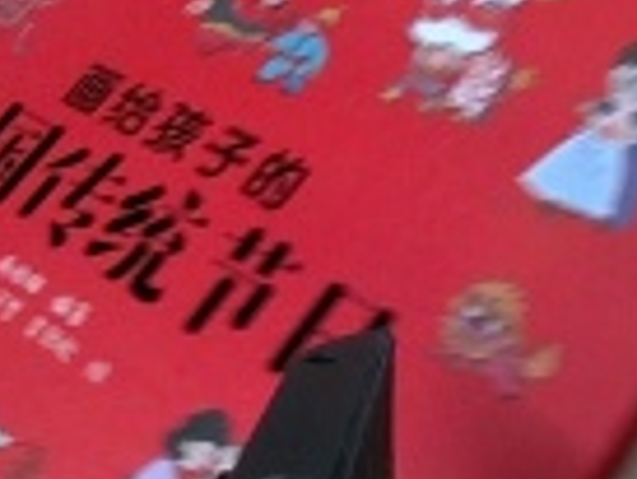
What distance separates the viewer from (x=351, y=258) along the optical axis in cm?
14.2

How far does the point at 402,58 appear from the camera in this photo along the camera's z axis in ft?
0.519

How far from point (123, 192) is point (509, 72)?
0.205 ft

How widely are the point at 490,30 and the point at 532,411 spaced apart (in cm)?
6.3

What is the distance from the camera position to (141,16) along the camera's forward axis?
0.187 m

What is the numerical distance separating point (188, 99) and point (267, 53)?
1.5cm

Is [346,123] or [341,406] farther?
[346,123]

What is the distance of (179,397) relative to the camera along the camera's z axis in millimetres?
140

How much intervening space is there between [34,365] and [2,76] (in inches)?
2.48

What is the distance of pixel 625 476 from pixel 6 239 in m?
0.104

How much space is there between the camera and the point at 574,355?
0.121m

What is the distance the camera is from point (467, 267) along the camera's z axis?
134mm

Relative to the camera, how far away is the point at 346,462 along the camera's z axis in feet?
0.242

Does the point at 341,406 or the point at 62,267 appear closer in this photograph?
the point at 341,406

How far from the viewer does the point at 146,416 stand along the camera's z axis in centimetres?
14.0

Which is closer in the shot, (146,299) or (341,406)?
(341,406)

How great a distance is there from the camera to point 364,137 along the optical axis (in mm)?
152

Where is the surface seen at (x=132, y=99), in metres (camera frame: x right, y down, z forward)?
(-0.030, -0.022, 0.176)

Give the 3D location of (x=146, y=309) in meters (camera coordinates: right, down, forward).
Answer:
(-0.024, 0.010, 0.151)

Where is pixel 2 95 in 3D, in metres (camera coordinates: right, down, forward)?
(-0.054, -0.024, 0.190)

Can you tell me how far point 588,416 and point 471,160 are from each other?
4.3 cm
